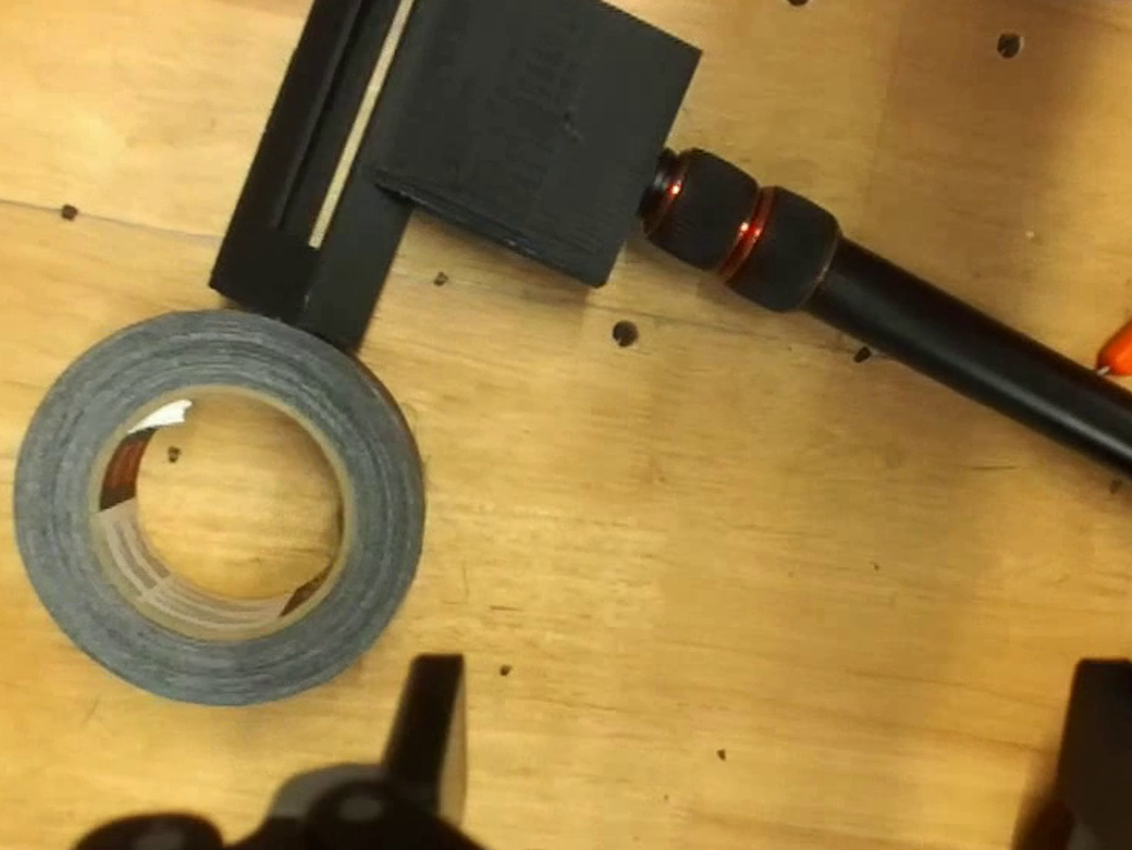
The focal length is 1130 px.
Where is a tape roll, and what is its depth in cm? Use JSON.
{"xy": [217, 650], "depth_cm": 36.5}
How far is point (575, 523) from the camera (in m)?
0.42
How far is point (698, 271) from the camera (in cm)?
40.9
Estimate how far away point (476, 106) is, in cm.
35.0
